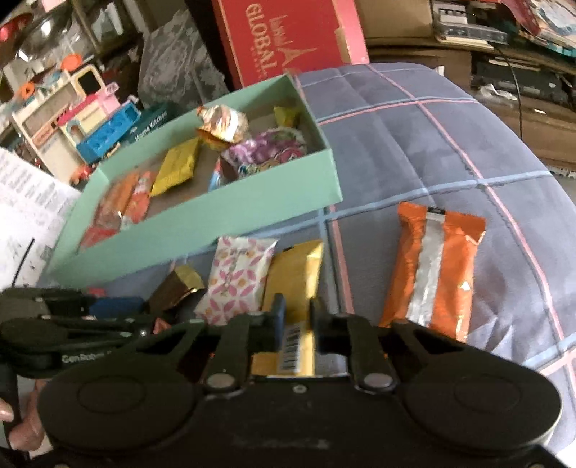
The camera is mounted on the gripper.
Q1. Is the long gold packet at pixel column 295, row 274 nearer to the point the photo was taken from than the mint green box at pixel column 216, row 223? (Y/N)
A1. Y

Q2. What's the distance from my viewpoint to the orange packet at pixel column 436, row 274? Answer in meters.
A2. 0.148m

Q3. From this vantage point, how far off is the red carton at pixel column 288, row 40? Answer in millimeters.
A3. 505mm

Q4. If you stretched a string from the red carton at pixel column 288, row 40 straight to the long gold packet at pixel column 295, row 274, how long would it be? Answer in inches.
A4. 23.5in

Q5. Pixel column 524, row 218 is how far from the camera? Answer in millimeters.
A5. 171mm

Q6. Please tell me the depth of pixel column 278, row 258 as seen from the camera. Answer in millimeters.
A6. 201mm

